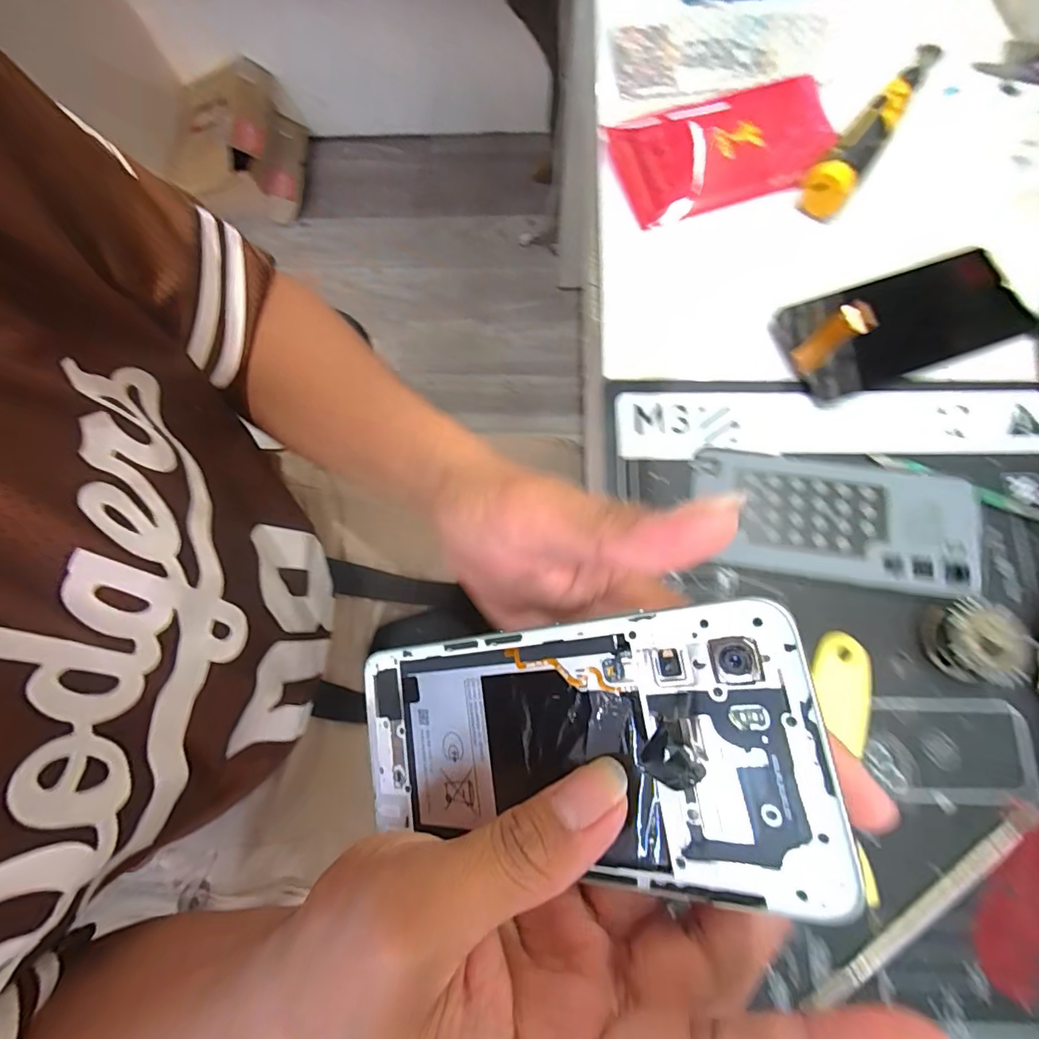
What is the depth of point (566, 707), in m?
0.153
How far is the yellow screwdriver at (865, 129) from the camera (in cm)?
33.5
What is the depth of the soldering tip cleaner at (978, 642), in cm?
25.5
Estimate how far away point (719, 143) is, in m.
0.343
